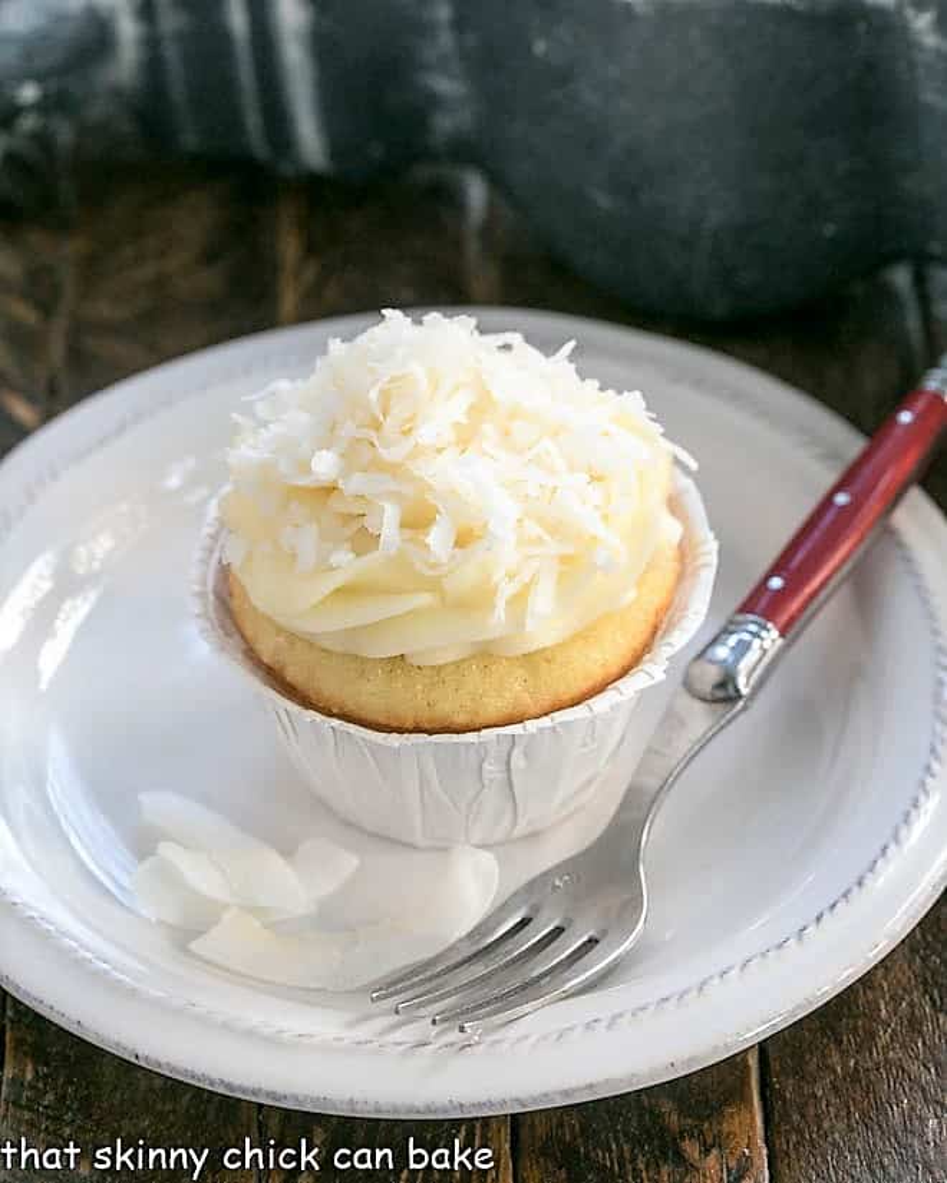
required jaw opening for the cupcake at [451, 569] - 7.1 cm
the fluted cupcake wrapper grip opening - 6.3 cm
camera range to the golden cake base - 36.6 cm
